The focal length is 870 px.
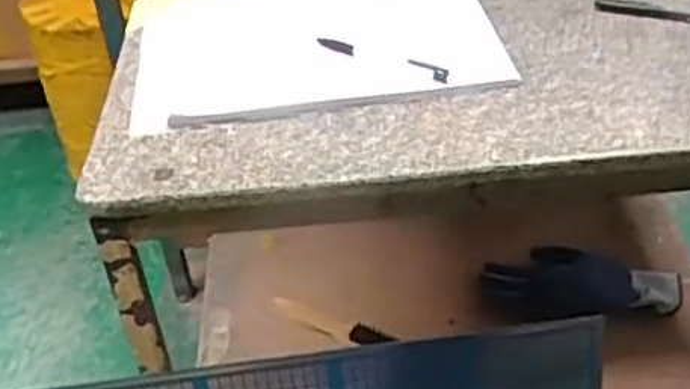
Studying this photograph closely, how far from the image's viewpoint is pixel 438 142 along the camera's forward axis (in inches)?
26.31

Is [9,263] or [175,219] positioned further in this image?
[9,263]

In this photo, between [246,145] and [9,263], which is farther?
[9,263]

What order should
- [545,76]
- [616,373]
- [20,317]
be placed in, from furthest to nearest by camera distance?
[20,317]
[616,373]
[545,76]

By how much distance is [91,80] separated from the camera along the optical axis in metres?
1.285

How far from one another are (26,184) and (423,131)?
1.048 m

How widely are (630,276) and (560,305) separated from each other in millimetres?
96

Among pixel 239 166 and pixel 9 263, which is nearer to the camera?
pixel 239 166

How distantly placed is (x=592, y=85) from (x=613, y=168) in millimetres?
104

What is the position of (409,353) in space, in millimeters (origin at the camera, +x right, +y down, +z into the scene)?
(58, 141, 779)

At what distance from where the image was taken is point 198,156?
67.0 centimetres

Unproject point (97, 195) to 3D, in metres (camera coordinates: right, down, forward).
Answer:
(-0.183, 0.000, 0.644)

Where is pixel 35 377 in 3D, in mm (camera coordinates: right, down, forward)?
(-417, 247, 1181)

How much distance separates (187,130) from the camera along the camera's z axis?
2.289 feet

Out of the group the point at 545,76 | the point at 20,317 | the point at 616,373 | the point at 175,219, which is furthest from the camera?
the point at 20,317

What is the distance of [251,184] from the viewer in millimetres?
642

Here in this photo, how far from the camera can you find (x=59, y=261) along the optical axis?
137.7cm

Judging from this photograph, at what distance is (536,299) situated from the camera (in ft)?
3.396

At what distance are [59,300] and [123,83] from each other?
2.118ft

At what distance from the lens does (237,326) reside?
3.423ft

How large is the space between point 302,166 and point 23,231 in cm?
93.3

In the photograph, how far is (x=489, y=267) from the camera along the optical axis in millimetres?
1068

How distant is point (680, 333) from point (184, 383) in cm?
56.5
